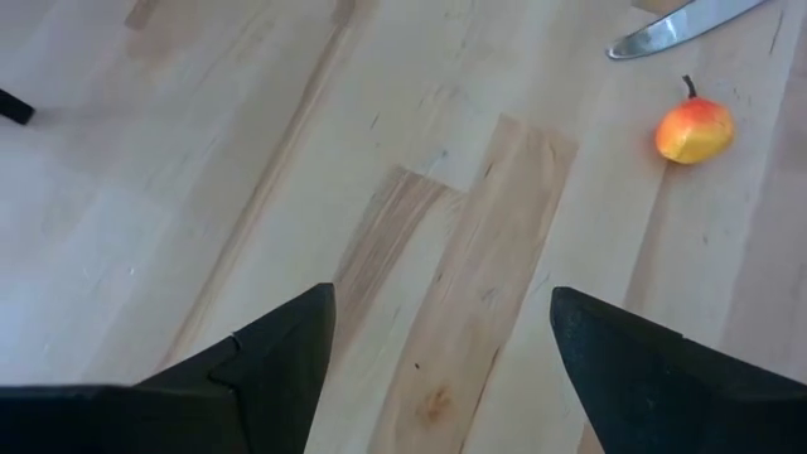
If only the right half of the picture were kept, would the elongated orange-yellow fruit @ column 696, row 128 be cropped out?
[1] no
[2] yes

1

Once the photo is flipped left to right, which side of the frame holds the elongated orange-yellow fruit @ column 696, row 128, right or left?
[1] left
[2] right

1

